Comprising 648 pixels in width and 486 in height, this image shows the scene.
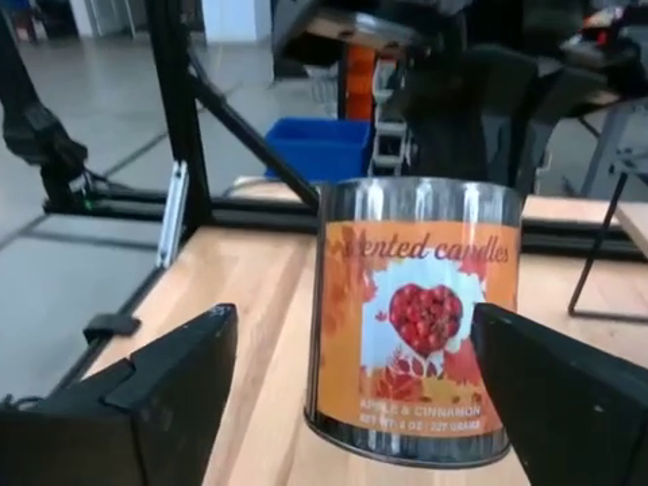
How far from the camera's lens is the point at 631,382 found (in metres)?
0.066

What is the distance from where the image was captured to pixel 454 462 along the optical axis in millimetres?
135

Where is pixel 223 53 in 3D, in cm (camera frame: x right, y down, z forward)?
(-123.8, -232.6, 531.7)

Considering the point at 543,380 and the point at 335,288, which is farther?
the point at 335,288

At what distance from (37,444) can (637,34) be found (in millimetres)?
2444

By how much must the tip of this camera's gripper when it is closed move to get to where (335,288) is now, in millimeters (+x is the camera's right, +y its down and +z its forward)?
(-3, -4, 37)

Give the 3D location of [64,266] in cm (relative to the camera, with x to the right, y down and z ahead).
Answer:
(-130.6, 11.8, 213.8)

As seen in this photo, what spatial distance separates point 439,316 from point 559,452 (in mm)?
61

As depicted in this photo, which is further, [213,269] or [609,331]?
[213,269]

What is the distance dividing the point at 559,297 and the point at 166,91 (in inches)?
22.57

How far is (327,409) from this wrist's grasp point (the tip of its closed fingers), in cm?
5.4

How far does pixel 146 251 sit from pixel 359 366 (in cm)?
230.7

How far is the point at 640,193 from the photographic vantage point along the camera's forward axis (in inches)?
103.23

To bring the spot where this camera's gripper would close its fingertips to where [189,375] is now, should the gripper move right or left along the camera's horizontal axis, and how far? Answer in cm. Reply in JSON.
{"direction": "left", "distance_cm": 3.1}

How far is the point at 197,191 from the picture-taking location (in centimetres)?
67.1

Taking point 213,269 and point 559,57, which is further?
point 213,269

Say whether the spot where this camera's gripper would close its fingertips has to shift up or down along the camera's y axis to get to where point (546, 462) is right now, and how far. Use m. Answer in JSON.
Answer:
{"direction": "down", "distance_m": 0.020}

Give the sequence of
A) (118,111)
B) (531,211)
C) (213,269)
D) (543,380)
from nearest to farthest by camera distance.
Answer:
(543,380), (213,269), (531,211), (118,111)

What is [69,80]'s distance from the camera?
5.008 meters

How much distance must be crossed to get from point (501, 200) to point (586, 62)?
9.7 cm

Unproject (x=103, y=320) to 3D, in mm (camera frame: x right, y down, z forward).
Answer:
(-258, 91, 499)

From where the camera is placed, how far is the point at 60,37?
5426 mm

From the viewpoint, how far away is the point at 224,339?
3.67 inches

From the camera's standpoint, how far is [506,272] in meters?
0.145

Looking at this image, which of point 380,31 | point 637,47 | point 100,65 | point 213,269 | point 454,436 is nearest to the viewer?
point 454,436

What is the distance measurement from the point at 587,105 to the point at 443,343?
0.553 ft

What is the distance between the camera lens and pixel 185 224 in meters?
0.685
